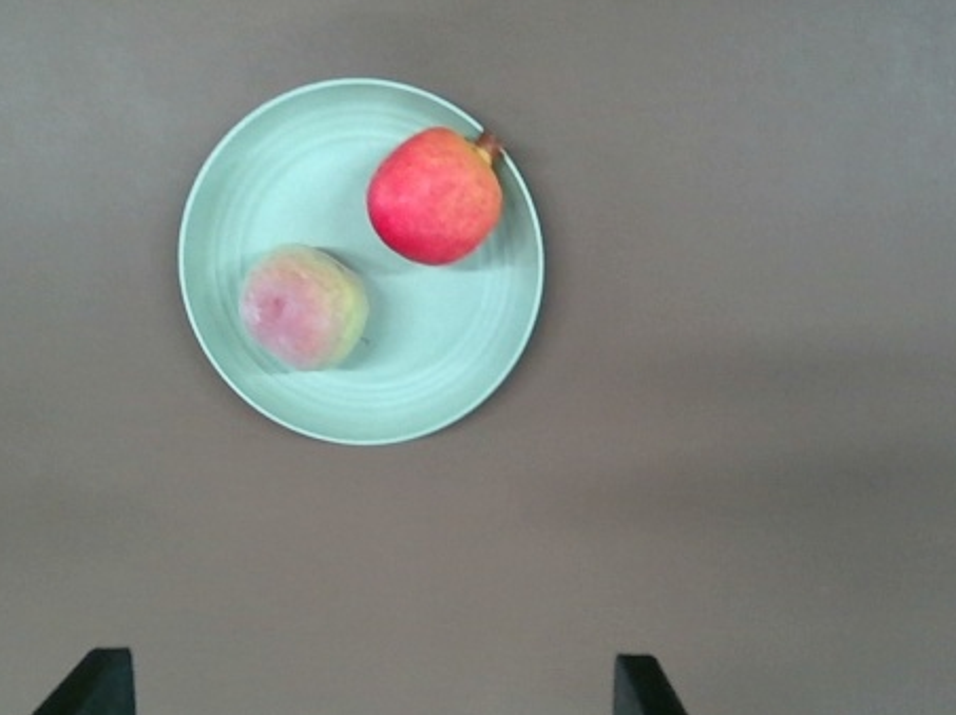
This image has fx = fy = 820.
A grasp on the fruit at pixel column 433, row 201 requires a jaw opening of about 7.4 centimeters.
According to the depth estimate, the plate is 51.7 centimeters from the camera.
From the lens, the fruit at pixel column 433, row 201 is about 44.7 centimeters away.
